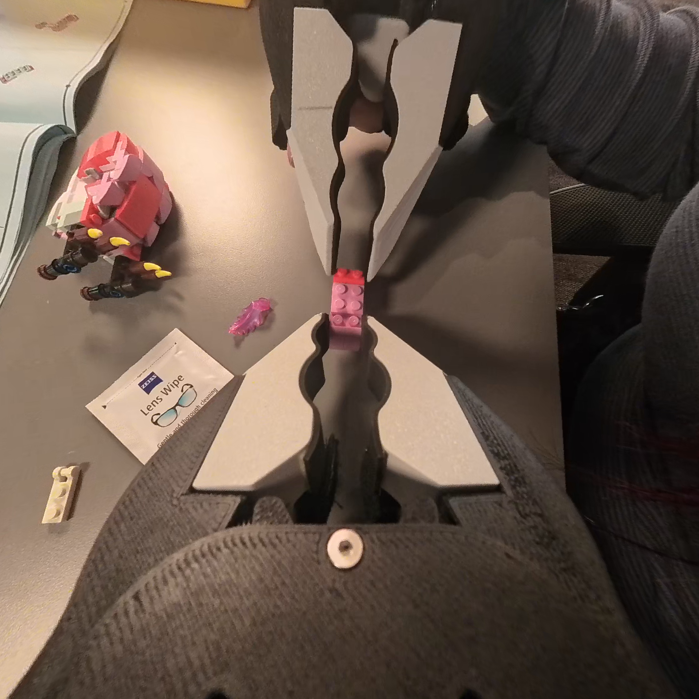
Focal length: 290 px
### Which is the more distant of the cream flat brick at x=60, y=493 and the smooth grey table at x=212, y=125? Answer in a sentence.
Depth comparison of the cream flat brick at x=60, y=493 and the smooth grey table at x=212, y=125: the farther is the smooth grey table.

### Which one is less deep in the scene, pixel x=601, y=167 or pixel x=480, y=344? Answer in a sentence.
Of pixel x=601, y=167 and pixel x=480, y=344, the camera is closer to pixel x=480, y=344.

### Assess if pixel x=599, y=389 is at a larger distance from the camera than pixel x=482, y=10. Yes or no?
yes

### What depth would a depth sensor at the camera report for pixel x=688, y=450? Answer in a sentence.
The estimated depth of pixel x=688, y=450 from the camera is 15.3 cm.

